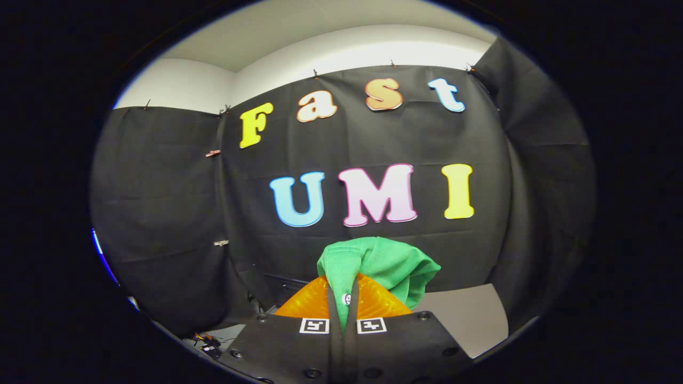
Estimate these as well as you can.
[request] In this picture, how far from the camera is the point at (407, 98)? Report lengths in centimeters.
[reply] 74.7 centimeters.
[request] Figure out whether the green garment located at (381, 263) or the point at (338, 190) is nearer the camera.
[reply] The green garment located at (381, 263).
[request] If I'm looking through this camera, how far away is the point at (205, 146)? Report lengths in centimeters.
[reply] 90.3 centimeters.
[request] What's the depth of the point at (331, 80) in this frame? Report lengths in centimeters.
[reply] 82.2 centimeters.
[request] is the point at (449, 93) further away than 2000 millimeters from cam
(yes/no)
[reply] No.
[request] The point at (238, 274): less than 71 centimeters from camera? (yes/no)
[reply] No.
